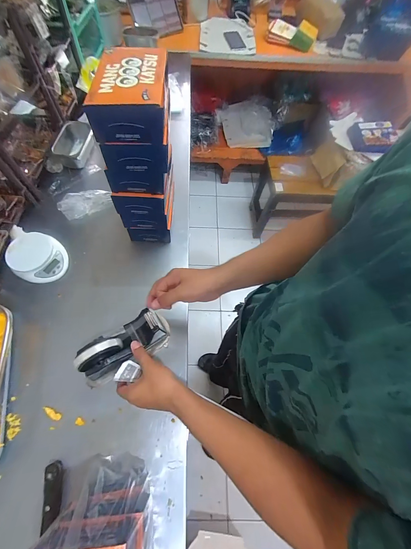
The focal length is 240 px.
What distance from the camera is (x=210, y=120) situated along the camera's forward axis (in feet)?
5.628

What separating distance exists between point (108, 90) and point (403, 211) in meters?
0.390

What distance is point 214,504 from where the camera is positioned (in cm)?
116.6

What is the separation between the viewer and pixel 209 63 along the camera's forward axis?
3.781ft

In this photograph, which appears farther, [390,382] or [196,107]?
[196,107]

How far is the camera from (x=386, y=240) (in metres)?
0.210

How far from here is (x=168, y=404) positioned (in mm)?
371

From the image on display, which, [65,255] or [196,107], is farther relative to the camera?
[196,107]

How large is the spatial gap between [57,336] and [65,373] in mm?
82

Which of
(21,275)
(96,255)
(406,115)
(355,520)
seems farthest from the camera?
(406,115)

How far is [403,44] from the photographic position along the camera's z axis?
123.4cm

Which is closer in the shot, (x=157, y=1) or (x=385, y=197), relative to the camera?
(x=385, y=197)

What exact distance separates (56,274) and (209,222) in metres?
1.355

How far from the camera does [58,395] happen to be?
474 mm

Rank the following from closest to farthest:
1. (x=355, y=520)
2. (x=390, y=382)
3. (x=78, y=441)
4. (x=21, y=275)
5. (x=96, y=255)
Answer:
(x=390, y=382) → (x=355, y=520) → (x=78, y=441) → (x=21, y=275) → (x=96, y=255)

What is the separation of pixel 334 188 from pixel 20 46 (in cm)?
140.3

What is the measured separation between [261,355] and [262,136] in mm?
1809

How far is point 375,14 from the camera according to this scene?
46.23 inches

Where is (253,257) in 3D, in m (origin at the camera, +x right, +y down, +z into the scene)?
(0.081, -0.031, 0.411)

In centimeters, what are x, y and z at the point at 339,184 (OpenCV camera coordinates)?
(72.2, -49.3, 128.7)

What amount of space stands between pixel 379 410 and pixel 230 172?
1954mm

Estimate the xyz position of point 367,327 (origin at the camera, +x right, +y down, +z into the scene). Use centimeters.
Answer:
(13.7, 4.4, 21.4)

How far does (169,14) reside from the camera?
3.682ft
